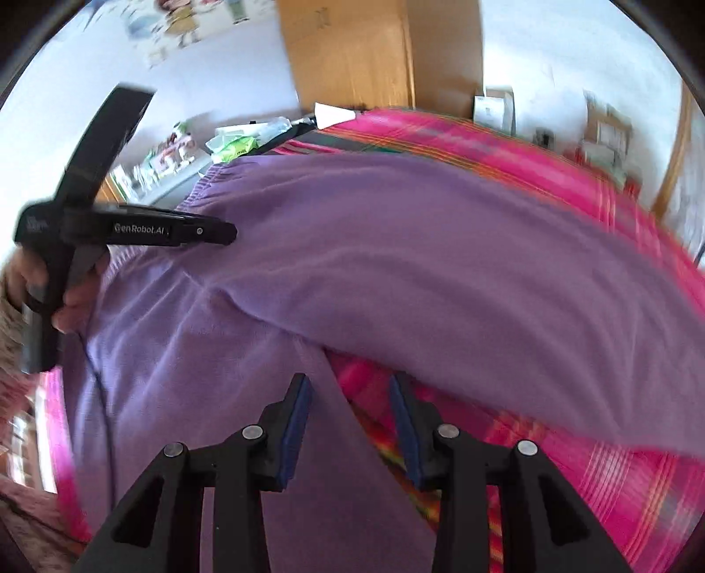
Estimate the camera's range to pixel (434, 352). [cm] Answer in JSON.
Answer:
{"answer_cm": 13}
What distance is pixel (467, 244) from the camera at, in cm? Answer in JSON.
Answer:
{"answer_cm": 17}
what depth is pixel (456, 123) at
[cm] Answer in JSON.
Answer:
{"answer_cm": 33}
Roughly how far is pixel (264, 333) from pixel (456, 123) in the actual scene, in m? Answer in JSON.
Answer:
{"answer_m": 0.42}
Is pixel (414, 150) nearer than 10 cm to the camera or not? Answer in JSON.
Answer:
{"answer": false}
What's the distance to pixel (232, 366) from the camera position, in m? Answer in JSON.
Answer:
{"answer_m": 0.14}
